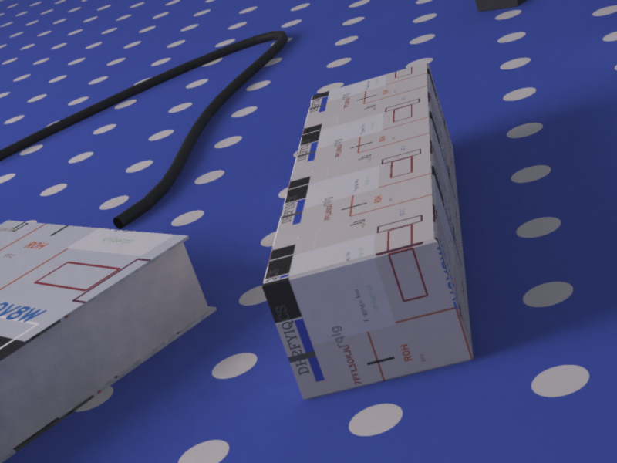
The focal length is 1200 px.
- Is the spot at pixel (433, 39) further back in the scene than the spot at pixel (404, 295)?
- yep
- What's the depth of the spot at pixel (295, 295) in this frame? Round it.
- approximately 13 inches
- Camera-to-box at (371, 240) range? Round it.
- approximately 13 inches
